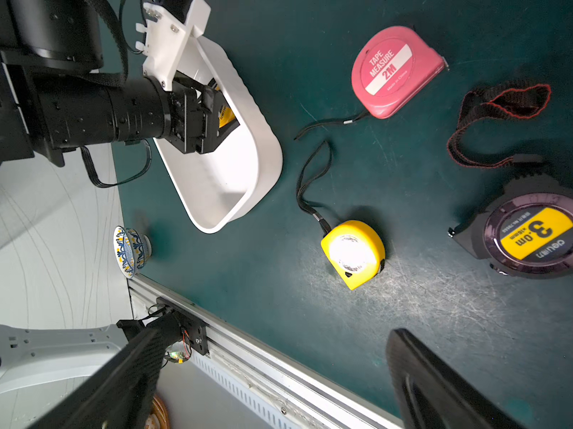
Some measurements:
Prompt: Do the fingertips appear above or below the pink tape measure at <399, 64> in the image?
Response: below

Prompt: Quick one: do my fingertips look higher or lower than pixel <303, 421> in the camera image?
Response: higher

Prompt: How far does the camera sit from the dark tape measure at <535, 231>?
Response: 15.1 cm

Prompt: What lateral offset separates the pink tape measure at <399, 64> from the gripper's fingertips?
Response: right by 10.3 cm

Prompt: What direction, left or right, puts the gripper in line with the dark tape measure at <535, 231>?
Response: right

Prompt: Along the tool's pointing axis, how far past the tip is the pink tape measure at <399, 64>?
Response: 16.7 cm

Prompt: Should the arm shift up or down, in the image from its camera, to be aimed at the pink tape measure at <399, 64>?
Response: up

